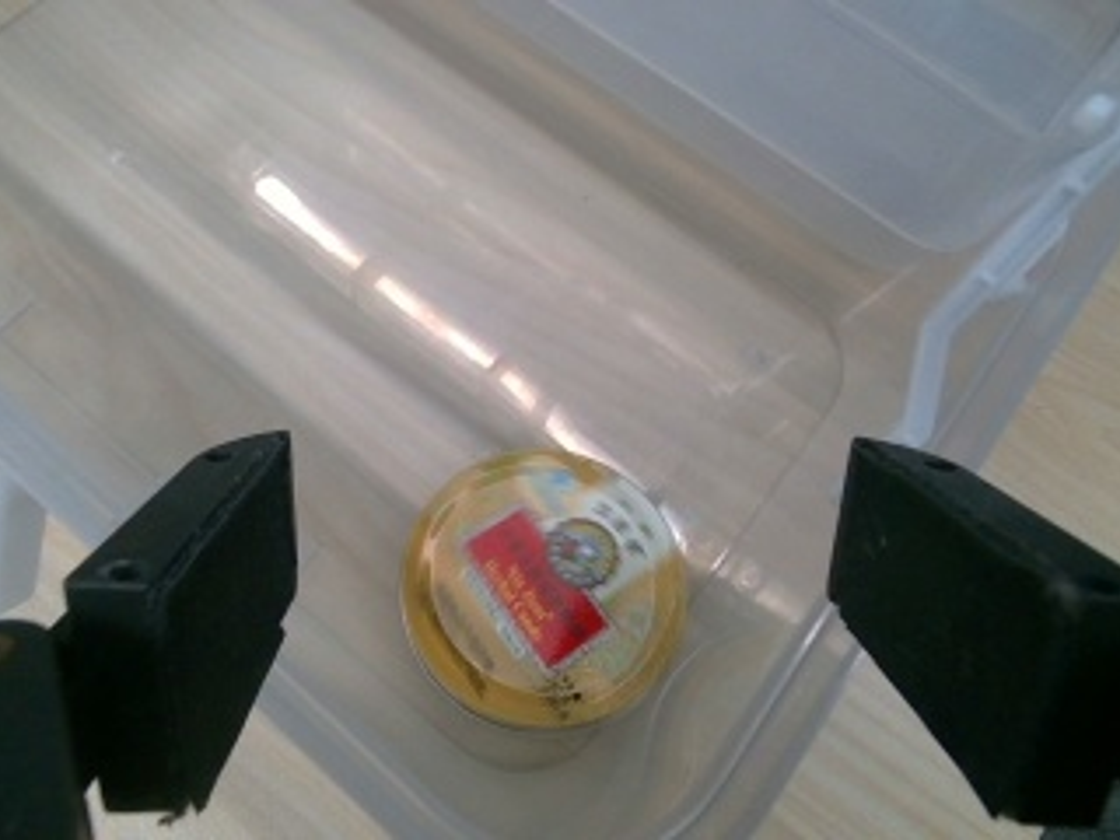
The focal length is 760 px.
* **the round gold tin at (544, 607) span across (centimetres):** 7
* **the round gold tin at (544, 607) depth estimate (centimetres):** 19
